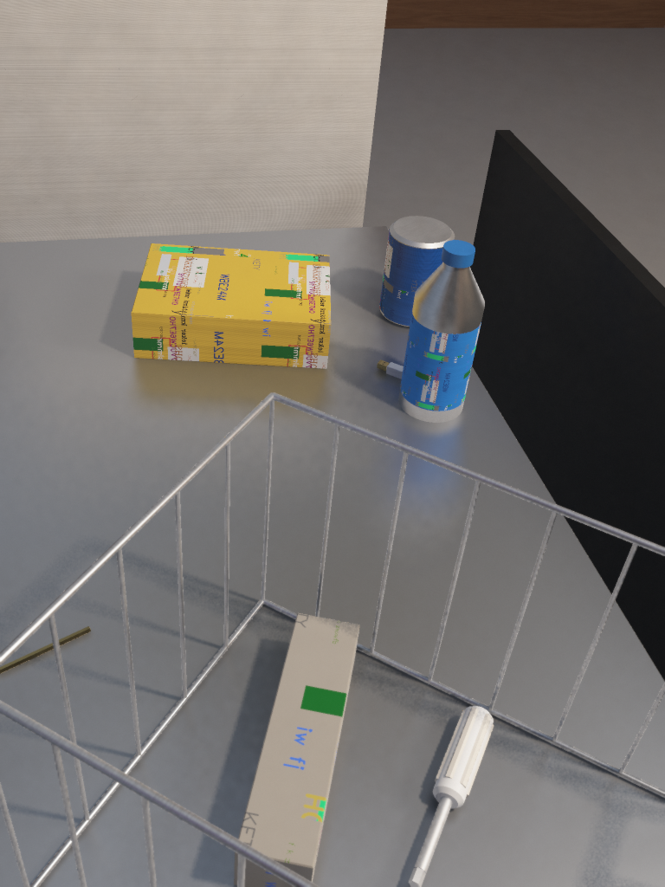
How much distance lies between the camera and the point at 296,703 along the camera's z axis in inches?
24.59

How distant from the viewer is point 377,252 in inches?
47.85

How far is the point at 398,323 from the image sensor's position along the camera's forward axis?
1.076 metres

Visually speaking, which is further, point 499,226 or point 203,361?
point 499,226

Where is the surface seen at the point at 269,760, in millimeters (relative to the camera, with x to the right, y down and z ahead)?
(-40, 203, 591)

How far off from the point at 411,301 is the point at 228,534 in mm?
509

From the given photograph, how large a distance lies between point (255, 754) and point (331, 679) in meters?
0.074

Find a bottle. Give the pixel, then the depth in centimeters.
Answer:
(442, 338), 88.0 centimeters

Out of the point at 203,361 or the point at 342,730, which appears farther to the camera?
the point at 203,361

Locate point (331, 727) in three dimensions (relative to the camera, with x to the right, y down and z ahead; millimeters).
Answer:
(-1, 189, 613)

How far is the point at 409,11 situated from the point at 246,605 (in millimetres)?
3942

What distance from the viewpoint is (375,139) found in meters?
3.114

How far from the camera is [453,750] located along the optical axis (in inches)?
24.98

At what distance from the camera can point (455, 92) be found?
11.603 feet

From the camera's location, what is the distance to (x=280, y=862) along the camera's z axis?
543 mm

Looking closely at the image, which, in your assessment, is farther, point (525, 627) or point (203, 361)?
point (203, 361)

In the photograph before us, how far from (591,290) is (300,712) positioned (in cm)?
63.1

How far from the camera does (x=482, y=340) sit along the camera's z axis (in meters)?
1.345
